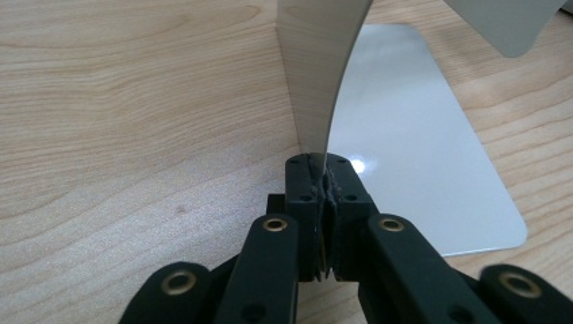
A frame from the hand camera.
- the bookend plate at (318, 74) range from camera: 3.4in
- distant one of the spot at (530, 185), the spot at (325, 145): The spot at (530, 185)
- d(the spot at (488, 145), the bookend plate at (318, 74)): 4.0in
